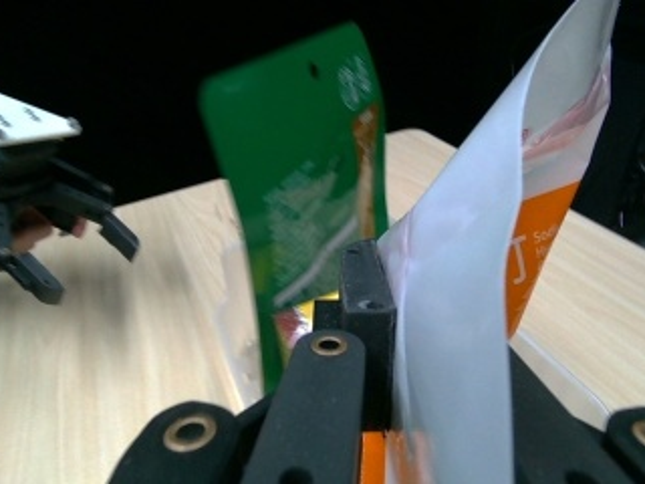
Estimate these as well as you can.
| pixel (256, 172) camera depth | 176mm |
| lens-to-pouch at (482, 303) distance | 57mm |
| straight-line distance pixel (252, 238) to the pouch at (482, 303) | 136mm |
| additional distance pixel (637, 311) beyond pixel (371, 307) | 272mm |
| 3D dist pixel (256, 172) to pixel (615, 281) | 362mm |
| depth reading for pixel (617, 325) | 342mm |
